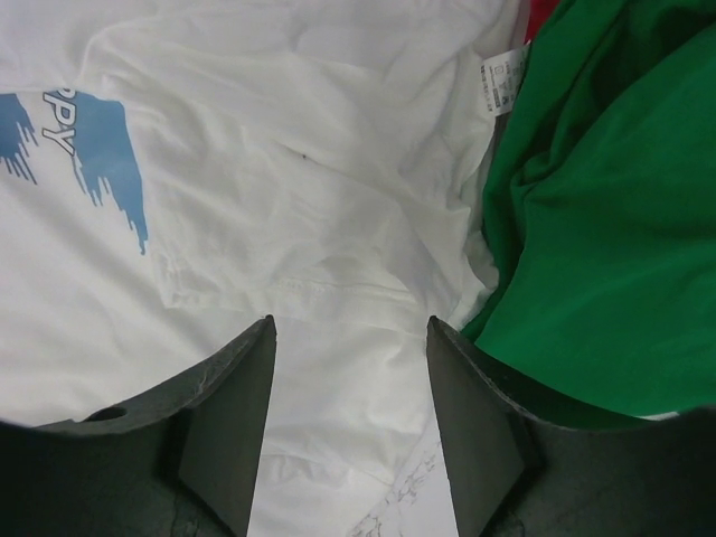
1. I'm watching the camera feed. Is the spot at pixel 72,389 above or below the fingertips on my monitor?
below
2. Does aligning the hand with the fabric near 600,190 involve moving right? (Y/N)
Y
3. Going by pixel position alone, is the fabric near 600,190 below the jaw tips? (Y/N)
N
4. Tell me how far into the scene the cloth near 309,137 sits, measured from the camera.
19.6 centimetres
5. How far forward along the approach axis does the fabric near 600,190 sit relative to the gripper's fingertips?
5.7 centimetres
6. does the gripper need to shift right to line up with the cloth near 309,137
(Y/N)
N
